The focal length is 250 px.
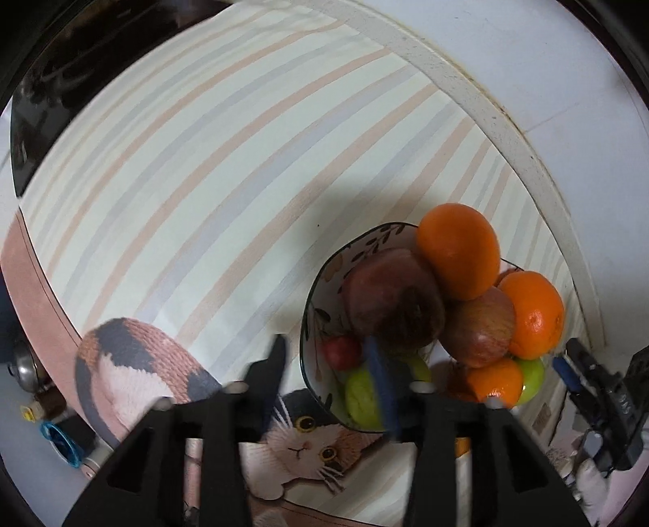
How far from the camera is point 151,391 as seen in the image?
145 millimetres

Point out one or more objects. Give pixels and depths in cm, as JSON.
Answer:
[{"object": "white patterned bowl", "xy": [314, 320], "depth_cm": 15.4}, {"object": "small red fruit", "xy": [343, 351], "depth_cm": 14.5}, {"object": "green apple", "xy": [361, 395], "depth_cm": 13.3}, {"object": "striped tablecloth", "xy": [203, 183], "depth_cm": 16.5}]

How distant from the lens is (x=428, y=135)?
0.21m

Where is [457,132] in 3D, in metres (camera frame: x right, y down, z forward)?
(0.152, -0.165, 0.224)

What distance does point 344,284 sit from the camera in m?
0.15

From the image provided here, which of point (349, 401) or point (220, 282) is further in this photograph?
point (220, 282)

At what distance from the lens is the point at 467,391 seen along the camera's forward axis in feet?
0.52

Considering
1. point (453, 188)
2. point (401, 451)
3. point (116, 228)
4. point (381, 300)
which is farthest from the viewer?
point (453, 188)

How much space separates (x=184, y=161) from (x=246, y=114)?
0.219 feet

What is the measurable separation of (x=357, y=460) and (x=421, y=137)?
1.034ft

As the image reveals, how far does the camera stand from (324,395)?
0.15m

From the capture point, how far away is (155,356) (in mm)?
149

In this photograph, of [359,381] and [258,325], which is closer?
[359,381]

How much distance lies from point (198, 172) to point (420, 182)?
0.19m

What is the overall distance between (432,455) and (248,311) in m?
0.15

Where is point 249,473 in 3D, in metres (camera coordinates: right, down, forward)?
(-0.066, 0.171, 0.156)

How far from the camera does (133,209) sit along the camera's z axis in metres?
0.15

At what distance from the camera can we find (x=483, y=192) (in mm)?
225
